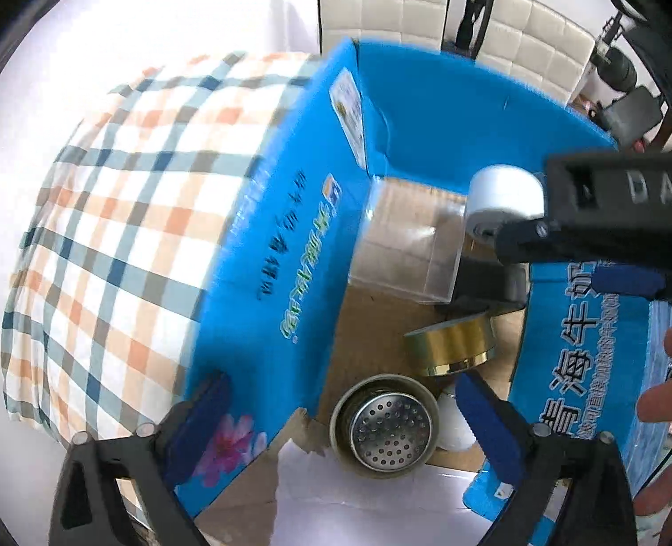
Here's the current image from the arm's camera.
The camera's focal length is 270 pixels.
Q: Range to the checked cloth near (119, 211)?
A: Along the camera's viewing axis, the checked cloth near (119, 211) is 0.257 m out.
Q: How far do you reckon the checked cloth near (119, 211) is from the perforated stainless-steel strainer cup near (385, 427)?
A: A string stretched from the checked cloth near (119, 211) to the perforated stainless-steel strainer cup near (385, 427) would measure 0.365 m.
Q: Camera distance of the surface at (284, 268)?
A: The picture puts the surface at (284, 268) at a depth of 0.142 m.
